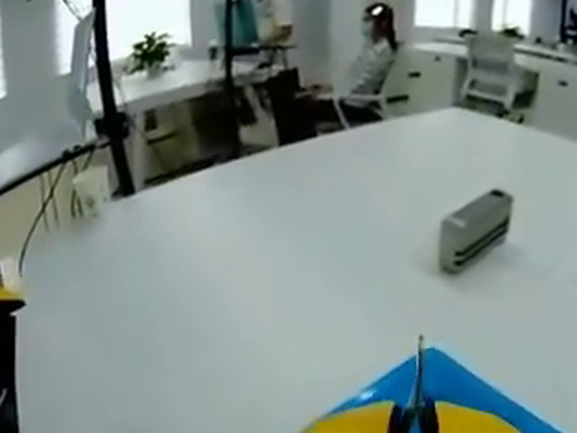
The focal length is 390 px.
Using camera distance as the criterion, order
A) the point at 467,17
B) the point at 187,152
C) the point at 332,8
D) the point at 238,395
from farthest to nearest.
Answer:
1. the point at 467,17
2. the point at 332,8
3. the point at 187,152
4. the point at 238,395

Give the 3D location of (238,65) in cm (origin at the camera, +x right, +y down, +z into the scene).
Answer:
(-35.5, -92.4, 231.5)

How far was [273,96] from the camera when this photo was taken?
8.193ft

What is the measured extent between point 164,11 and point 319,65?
210.1 cm

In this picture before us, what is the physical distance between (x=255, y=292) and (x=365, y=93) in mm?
1980

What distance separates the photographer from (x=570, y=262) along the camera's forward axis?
38.8cm

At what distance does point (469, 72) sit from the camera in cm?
266.2

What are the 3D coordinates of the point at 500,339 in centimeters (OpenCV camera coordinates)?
(19.3, 11.9, 31.3)

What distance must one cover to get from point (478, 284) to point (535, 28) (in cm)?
637.3

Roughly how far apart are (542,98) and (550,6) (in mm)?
4175

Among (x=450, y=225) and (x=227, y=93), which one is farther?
(x=227, y=93)

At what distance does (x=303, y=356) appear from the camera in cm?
34.3

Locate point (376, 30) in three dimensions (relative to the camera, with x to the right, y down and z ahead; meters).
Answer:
(0.459, -1.095, 2.065)

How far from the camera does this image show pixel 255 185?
69.0 centimetres

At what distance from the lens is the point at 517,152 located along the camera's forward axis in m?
0.722

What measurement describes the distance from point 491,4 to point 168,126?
5.149 meters

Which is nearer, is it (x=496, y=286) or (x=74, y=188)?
(x=496, y=286)

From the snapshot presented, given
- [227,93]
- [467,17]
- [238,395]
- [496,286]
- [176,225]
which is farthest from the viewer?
[467,17]

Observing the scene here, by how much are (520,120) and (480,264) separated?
2.613 meters

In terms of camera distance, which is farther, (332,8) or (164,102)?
(332,8)

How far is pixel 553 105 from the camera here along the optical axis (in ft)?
6.879

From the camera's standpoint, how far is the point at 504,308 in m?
0.346

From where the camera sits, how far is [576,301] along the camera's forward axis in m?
0.330
